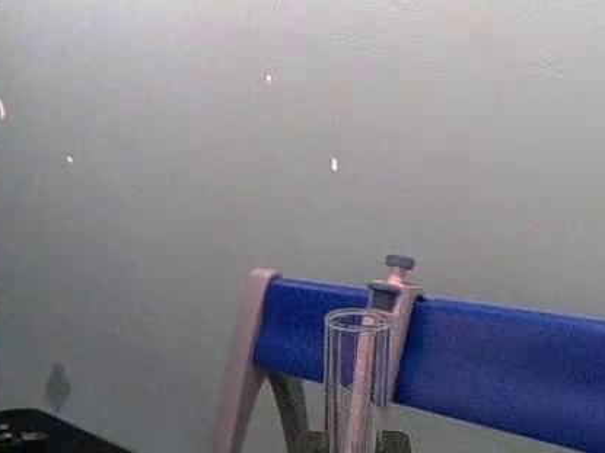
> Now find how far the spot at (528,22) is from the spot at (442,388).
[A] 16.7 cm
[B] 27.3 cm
[B]
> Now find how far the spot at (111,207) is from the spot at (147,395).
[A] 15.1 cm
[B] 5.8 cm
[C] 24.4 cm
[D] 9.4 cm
[C]
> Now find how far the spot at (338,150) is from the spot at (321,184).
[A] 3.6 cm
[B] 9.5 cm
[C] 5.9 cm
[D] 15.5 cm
[A]
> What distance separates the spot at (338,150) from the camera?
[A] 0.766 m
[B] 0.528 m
[B]
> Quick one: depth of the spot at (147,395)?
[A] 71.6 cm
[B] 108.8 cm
[A]
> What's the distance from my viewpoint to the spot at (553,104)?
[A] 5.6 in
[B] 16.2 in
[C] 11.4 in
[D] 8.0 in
[B]
